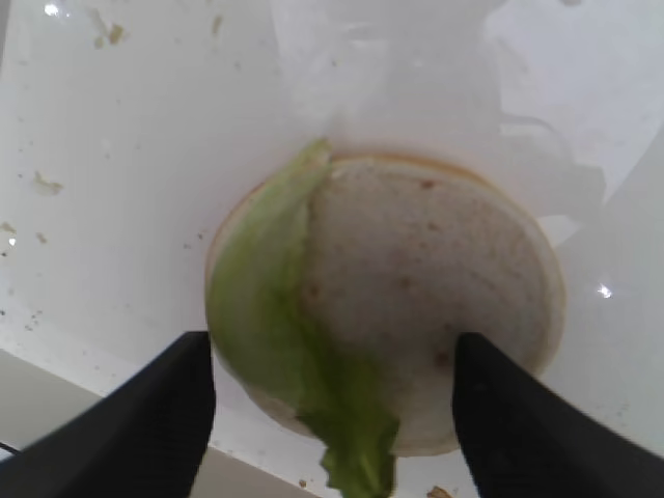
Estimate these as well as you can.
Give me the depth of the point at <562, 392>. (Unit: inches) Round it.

6 inches or so.

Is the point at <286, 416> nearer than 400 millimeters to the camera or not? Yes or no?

yes

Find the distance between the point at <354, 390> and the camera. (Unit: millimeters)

It's 137 millimeters away.

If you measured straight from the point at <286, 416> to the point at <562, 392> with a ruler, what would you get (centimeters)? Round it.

8 centimeters or so.

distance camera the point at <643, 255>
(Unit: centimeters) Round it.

I'd estimate 13 centimeters.

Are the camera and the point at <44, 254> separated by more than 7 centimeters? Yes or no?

yes

